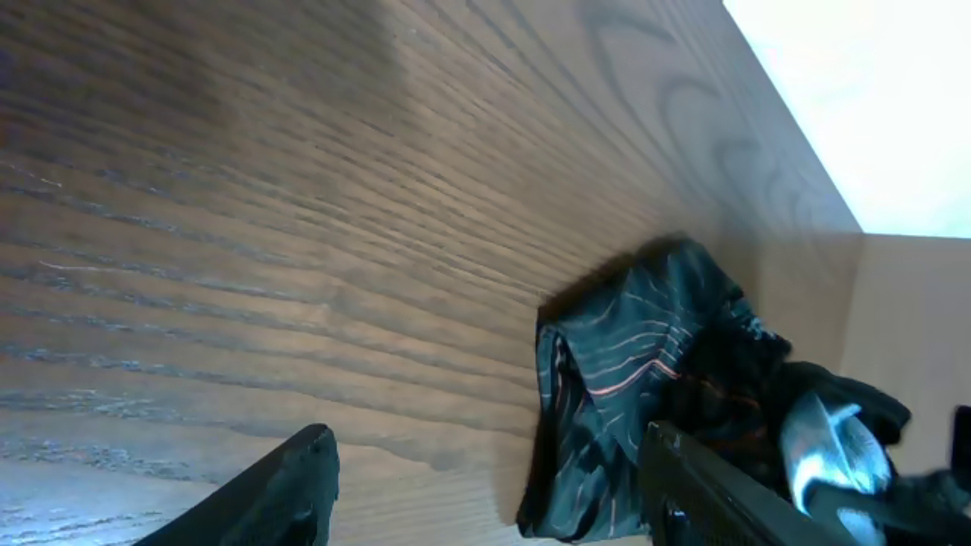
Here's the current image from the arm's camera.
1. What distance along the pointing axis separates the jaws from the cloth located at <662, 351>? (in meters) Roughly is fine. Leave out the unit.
0.21
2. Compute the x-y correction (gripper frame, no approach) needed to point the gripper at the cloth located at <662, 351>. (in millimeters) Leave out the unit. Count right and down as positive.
[118, 122]
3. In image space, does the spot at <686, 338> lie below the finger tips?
no
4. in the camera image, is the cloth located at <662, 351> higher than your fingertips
yes
